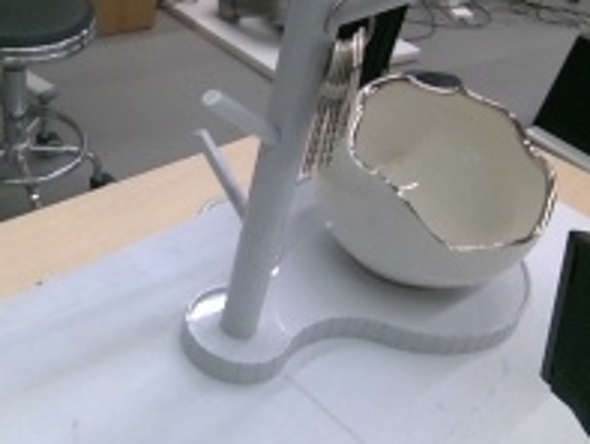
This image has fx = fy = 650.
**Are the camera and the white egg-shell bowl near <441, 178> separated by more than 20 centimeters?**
Yes.

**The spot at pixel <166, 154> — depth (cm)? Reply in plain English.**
168.0 centimeters or so.

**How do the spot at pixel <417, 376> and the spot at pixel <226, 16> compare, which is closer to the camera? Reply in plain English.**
The spot at pixel <417, 376>, it seems.

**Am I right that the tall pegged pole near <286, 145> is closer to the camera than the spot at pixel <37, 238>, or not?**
Yes.

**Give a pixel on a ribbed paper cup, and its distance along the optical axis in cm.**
This photo doesn't show any ribbed paper cup.

